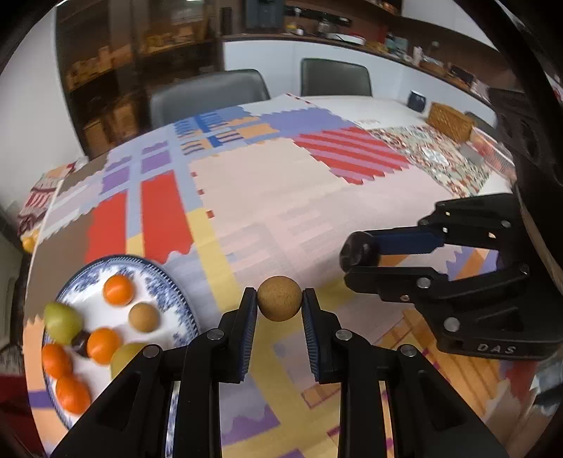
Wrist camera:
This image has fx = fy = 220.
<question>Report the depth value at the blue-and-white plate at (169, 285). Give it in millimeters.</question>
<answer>It's about 174 mm away.</answer>
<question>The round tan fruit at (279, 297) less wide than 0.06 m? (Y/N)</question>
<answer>Y</answer>
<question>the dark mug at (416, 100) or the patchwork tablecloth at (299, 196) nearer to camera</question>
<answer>The patchwork tablecloth is the nearer one.</answer>
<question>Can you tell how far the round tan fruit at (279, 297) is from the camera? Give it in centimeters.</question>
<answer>Depth: 11.1 cm.</answer>
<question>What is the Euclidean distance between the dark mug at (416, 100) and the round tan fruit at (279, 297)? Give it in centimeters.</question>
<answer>It's about 102.4 cm.</answer>
